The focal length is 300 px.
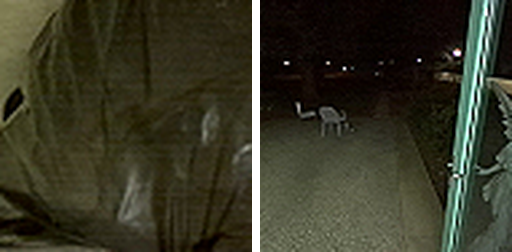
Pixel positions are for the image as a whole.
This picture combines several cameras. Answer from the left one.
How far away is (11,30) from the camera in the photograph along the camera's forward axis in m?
0.779

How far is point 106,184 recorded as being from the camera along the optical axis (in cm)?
14.7

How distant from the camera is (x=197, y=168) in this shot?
12.9 cm

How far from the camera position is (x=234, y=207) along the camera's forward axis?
12.6 centimetres

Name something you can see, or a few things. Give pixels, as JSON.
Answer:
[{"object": "trash bag", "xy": [171, 119]}]

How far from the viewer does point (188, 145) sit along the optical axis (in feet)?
0.432

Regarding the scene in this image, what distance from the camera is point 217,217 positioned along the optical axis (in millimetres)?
130

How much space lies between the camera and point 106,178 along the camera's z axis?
0.145m
